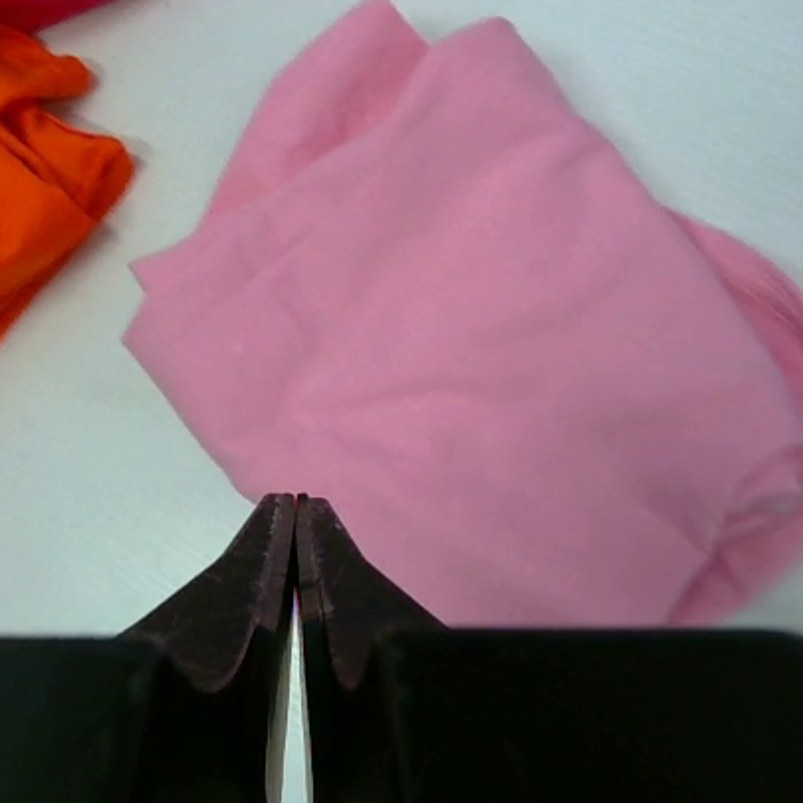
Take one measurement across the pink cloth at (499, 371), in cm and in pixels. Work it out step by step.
Physical size ~ 24.6 cm
Edges: (245, 139), (749, 599)
Apparent size = sqrt((749 - 245)**2 + (599 - 139)**2) = 682 px
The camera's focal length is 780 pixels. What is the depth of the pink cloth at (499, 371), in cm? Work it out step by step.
Distance = focal length * physical size / apparent size = 780 * 24.6 / 682 = 28.1 cm
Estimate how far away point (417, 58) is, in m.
0.305
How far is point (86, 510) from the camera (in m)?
0.355
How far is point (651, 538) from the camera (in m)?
0.250
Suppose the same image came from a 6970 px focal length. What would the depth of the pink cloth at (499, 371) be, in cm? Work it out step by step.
Distance = focal length * physical size / apparent size = 6970 * 24.6 / 682 = 251.4 cm
